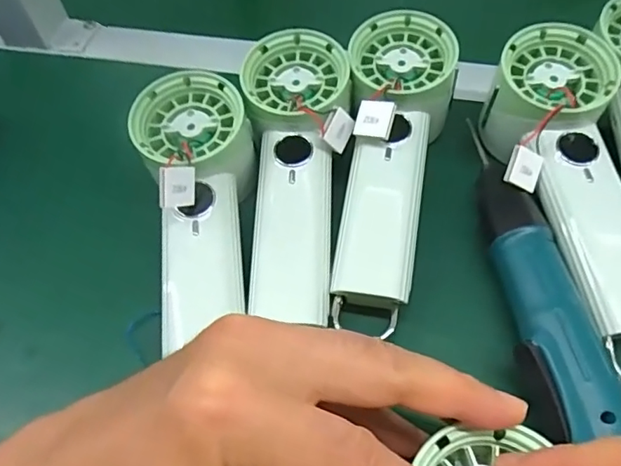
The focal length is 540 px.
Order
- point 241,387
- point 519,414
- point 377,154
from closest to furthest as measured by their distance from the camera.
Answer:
point 241,387 → point 519,414 → point 377,154

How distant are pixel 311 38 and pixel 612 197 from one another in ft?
0.62

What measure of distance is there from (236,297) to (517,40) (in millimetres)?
213

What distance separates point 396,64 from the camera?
322 millimetres

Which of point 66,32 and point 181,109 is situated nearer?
point 181,109

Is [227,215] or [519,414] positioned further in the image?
[227,215]

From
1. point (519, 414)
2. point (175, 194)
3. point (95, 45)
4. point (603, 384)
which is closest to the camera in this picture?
point (519, 414)

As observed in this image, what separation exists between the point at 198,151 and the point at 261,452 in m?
0.18

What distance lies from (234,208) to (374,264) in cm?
8.3

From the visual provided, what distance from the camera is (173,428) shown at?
15.0cm

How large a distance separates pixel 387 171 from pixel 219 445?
18.9cm

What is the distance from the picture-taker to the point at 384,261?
27.6cm

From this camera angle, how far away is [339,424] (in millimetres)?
160

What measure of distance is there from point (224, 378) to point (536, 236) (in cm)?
18.9

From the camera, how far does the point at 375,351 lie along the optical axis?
0.18m

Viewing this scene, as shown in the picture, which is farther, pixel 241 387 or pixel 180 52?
pixel 180 52

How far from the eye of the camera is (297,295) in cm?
27.0

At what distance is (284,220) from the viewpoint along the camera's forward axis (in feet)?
0.94

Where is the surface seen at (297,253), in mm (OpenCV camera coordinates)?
(-7, 10, 281)

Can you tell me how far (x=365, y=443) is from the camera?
0.535 ft

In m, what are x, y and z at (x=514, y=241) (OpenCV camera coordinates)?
(0.101, 0.004, 0.269)

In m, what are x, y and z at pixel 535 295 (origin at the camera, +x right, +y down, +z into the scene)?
(0.106, 0.029, 0.257)

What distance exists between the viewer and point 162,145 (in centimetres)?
30.2
